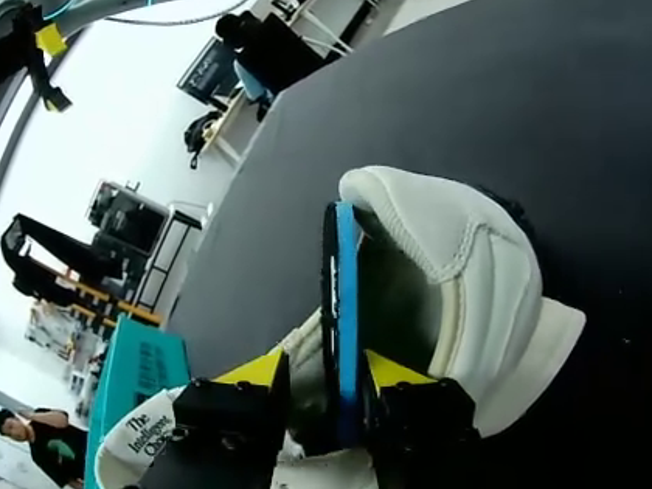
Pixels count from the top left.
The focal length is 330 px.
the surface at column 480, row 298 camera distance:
0.09 m.
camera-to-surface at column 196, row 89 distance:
2.51 m.
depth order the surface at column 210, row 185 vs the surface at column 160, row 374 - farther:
The surface at column 210, row 185.
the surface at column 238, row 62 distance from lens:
1.79 m.
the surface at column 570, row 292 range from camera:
0.13 m.
